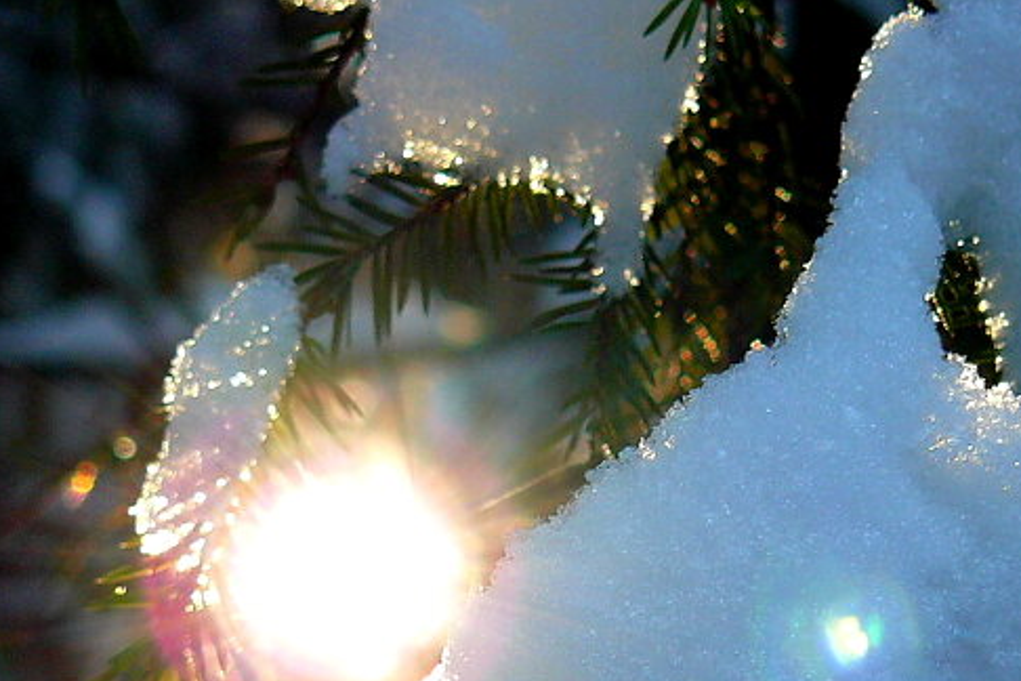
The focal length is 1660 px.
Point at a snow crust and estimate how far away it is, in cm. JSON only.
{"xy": [219, 417], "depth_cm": 29.2}
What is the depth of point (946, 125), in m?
0.28
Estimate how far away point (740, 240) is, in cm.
32.9
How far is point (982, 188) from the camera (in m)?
0.28
